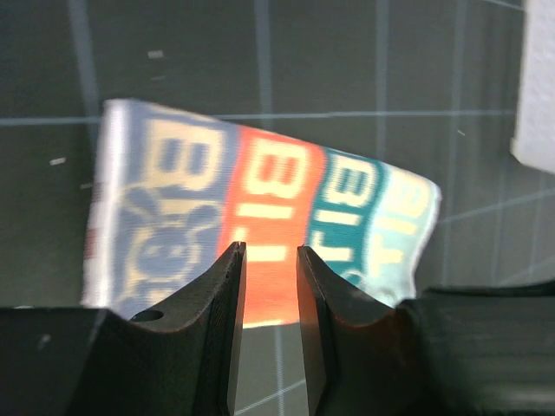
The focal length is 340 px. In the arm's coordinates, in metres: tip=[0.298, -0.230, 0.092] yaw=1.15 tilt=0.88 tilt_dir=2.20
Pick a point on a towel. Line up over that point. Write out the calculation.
Towel: at (189, 184)
Where the gripper would land: (217, 227)
Gap right in the picture ≈ -0.017 m
Gap up in the picture ≈ 0.026 m
Picture right, in the arm's axes = (cos(yaw), sin(yaw)) = (cos(1.15), sin(1.15)) = (0.408, 0.913)
Picture up, in the arm's axes = (-sin(yaw), cos(yaw)) = (-0.913, 0.408)
Move = gap right * picture right + gap up * picture up = -0.017 * (0.408, 0.913) + 0.026 * (-0.913, 0.408) = (-0.031, -0.005) m
Goal = tip + move = (0.298, -0.230) + (-0.031, -0.005) = (0.267, -0.235) m
Distance to move = sqrt((-0.031)^2 + (-0.005)^2) = 0.031 m
Lined up before moving (within 0.02 m)? 0.031 >= 0.02, so no
